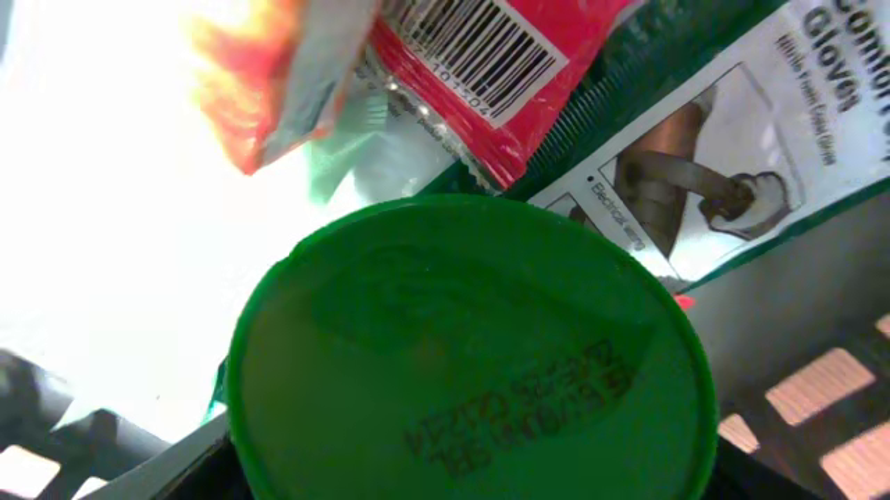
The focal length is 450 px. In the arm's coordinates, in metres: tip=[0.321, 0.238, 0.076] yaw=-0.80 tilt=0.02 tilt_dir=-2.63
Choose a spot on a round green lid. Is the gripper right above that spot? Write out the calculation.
Round green lid: at (473, 363)
Going straight down, the gripper lands at: (445, 338)
Gap right in the picture ~ 0.004 m
Gap up in the picture ~ 0.028 m (measured parallel to the ground, though from here the point appears below the landing spot)
Picture right, in the arm's axes = (cos(yaw), sin(yaw)) = (cos(-0.80), sin(-0.80)) = (0.697, -0.717)
Picture up, in the arm's axes = (-sin(yaw), cos(yaw)) = (0.717, 0.697)
Move = gap right * picture right + gap up * picture up = 0.004 * (0.697, -0.717) + 0.028 * (0.717, 0.697) = (0.023, 0.017) m
Target = tip + move = (0.321, 0.238) + (0.023, 0.017) = (0.344, 0.255) m
Length of the move = sqrt(0.023**2 + 0.017**2) = 0.029 m
Lined up (within 0.02 m)? 0.029 >= 0.02, so no
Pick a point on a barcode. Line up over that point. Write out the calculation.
Barcode: at (479, 50)
Going straight down, the gripper lands at: (445, 338)
Gap right in the picture ~ 0.006 m
Gap up in the picture ~ 0.068 m
Picture right, in the arm's axes = (cos(yaw), sin(yaw)) = (cos(-0.80), sin(-0.80)) = (0.697, -0.717)
Picture up, in the arm's axes = (-sin(yaw), cos(yaw)) = (0.717, 0.697)
Move = gap right * picture right + gap up * picture up = 0.006 * (0.697, -0.717) + 0.068 * (0.717, 0.697) = (0.053, 0.043) m
Target = tip + move = (0.321, 0.238) + (0.053, 0.043) = (0.374, 0.281) m
Length of the move = sqrt(0.053**2 + 0.043**2) = 0.068 m
Lined up to begin with (within 0.02 m)? 0.068 >= 0.02, so no
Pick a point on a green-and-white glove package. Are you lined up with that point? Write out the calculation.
Green-and-white glove package: at (723, 153)
Going straight down, the gripper lands at: (445, 338)
Gap right in the picture ~ 0.069 m
Gap up in the picture ~ 0.045 m
Picture right, in the arm's axes = (cos(yaw), sin(yaw)) = (cos(-0.80), sin(-0.80)) = (0.697, -0.717)
Picture up, in the arm's axes = (-sin(yaw), cos(yaw)) = (0.717, 0.697)
Move = gap right * picture right + gap up * picture up = 0.069 * (0.697, -0.717) + 0.045 * (0.717, 0.697) = (0.080, -0.018) m
Target = tip + move = (0.321, 0.238) + (0.080, -0.018) = (0.401, 0.220) m
Length of the move = sqrt(0.080**2 + (-0.018)**2) = 0.082 m
Lined up (within 0.02 m)? 0.082 >= 0.02, so no
